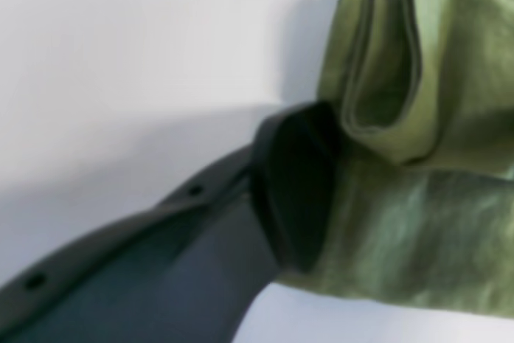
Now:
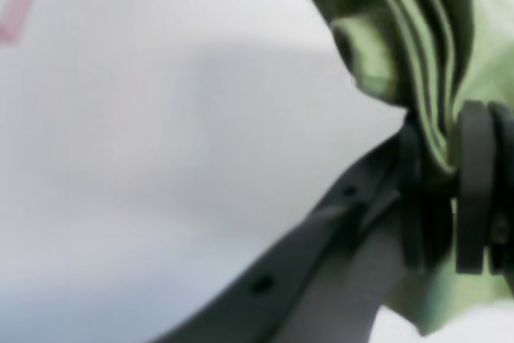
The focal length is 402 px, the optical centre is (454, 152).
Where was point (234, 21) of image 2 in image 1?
out of view
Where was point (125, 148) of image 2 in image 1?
out of view
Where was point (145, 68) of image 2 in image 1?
out of view
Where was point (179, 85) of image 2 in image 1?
out of view
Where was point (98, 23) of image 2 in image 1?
out of view
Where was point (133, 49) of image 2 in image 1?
out of view
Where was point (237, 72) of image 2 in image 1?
out of view
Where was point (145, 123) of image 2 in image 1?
out of view
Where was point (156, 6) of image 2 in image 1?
out of view
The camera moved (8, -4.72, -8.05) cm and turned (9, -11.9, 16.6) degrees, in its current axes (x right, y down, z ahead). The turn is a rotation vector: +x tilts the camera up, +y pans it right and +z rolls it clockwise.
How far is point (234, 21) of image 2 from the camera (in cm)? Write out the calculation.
Match in image 1: out of view, so can't triangulate
Depth by eye ≈ 26.7 cm
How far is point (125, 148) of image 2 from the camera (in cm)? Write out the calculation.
Match in image 1: out of view, so can't triangulate
Depth by eye ≈ 24.9 cm
